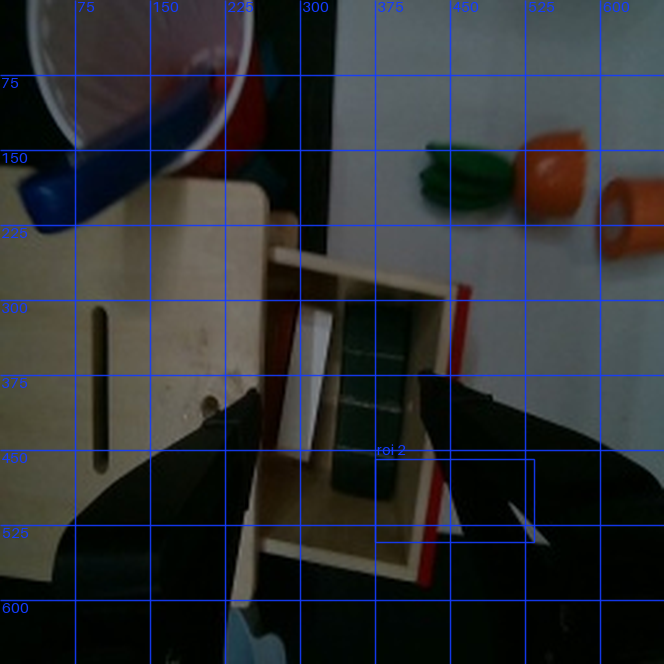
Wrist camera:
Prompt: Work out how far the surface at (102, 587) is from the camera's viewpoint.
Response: Approximately 2.7 inches.

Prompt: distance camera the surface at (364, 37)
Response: Approximately 13.7 inches.

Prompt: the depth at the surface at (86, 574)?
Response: Approximately 2.7 inches.

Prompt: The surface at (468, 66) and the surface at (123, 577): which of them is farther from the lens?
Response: The surface at (468, 66).

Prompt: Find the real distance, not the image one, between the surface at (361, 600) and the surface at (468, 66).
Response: Approximately 14.3 inches.

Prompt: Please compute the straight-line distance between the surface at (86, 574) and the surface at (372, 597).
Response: Approximately 13.2 inches.

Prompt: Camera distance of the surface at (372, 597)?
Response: Approximately 14.2 inches.

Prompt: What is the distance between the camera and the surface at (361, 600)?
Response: Approximately 14.2 inches.

